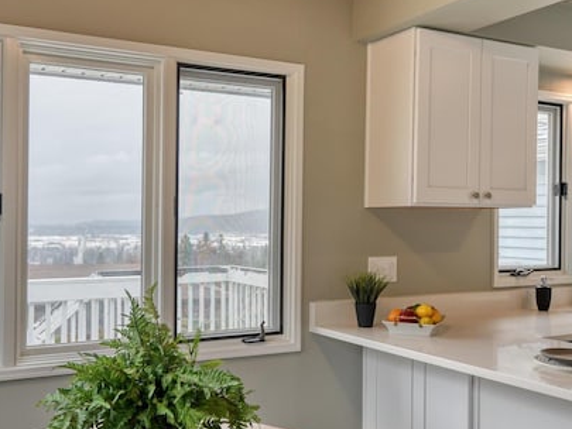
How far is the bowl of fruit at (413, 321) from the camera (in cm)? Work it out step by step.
Edges: (382, 321), (442, 322)
Real span ≈ 24.8 cm
Span in pixels = √((442 - 382)² + (322 - 321)²) = 60 px
Focal length ≈ 640 px
Depth = focal length × real span / span in pixels = 640 × 24.8 / 60 = 264.5 cm
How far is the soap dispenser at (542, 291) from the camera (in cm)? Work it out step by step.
Edges: (543, 276), (544, 312)
Real span ≈ 19.0 cm
Span in pixels = √((544 - 543)² + (312 - 276)²) = 36 px
Depth = focal length × real span / span in pixels = 640 × 19.0 / 36 = 337.8 cm
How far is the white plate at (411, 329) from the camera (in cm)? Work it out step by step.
Edges: (382, 323), (439, 327)
Real span ≈ 24.2 cm
Span in pixels = √((439 - 382)² + (327 - 323)²) = 57 px
Depth = focal length × real span / span in pixels = 640 × 24.2 / 57 = 271.7 cm
